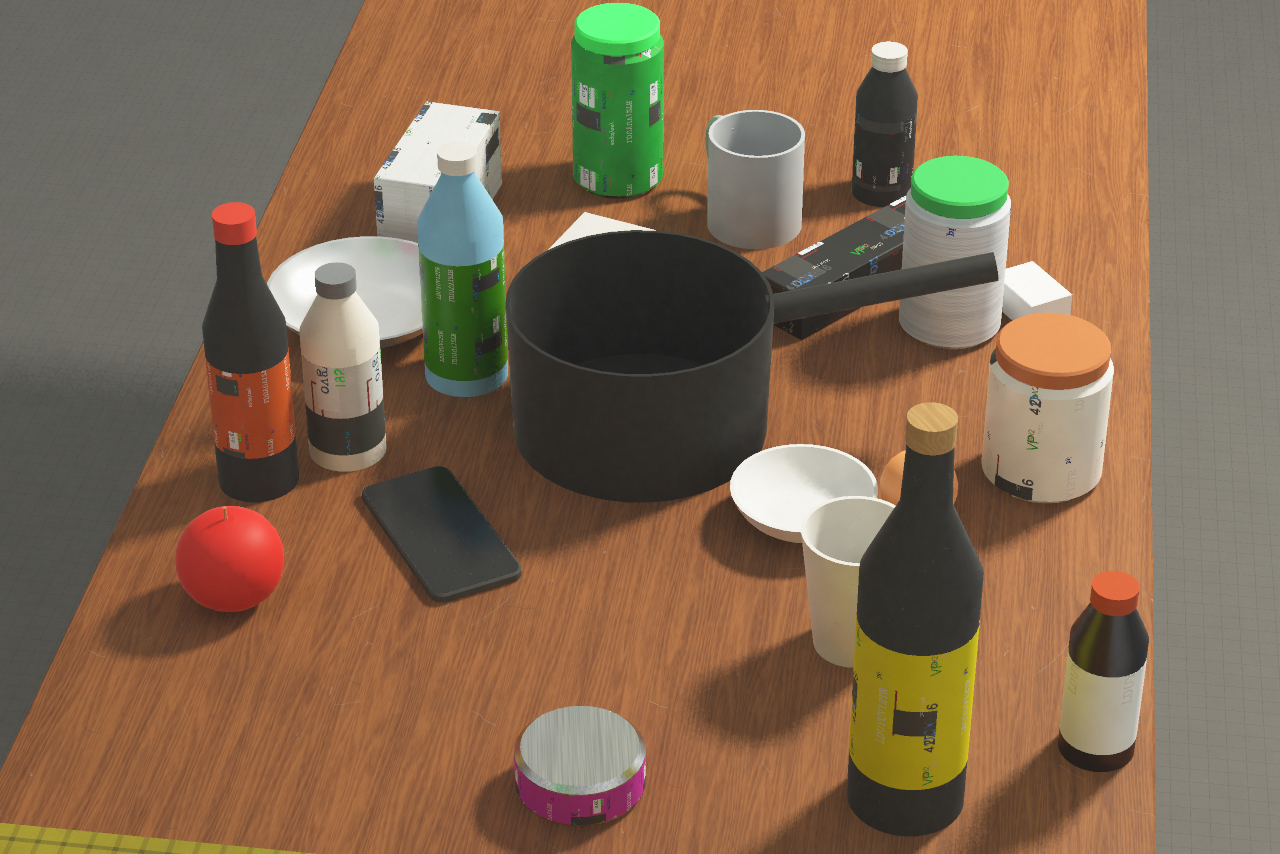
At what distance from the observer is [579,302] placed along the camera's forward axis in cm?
222.7

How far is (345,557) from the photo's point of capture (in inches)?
81.20

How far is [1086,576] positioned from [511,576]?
1.345 ft

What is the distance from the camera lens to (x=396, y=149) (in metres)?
2.39

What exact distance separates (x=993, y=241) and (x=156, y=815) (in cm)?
80.3

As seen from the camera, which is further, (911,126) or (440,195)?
(911,126)

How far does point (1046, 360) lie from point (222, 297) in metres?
0.59

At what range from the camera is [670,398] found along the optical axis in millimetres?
2061

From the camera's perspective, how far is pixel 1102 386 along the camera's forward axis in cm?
206.6

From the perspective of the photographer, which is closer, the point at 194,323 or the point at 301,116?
the point at 194,323

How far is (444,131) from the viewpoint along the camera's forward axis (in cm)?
241.8

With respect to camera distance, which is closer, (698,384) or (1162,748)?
(698,384)

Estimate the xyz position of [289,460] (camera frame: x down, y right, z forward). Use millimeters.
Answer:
(25, -259, 2113)

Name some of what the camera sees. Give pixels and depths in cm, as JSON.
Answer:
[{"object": "bottle", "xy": [462, 279], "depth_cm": 216.4}]

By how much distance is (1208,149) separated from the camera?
4100mm

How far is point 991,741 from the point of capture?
190.1 centimetres

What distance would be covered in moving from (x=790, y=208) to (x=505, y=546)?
1.585 ft

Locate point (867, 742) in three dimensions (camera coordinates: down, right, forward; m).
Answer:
(0.198, 0.143, 1.799)
